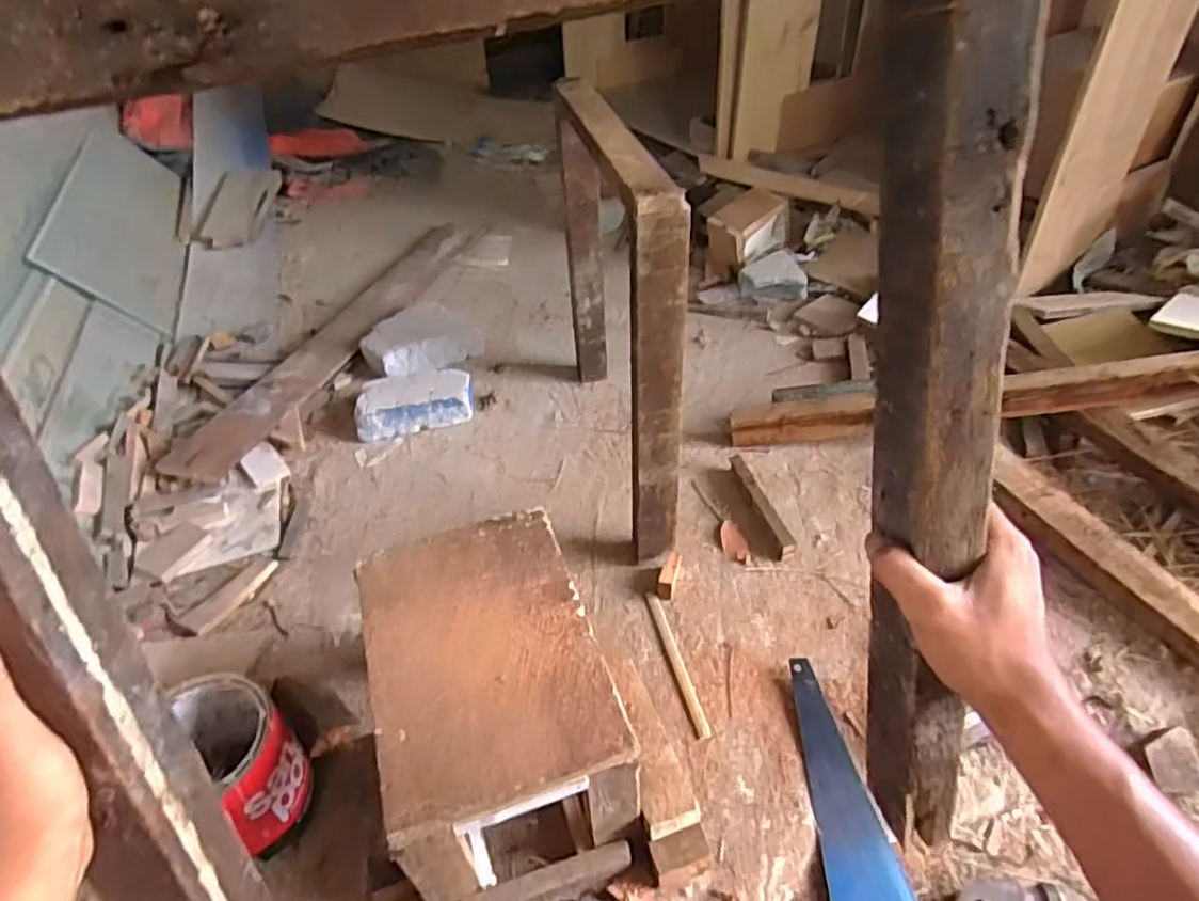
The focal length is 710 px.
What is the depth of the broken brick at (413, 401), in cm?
133.2
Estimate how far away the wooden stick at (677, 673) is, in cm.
93.7
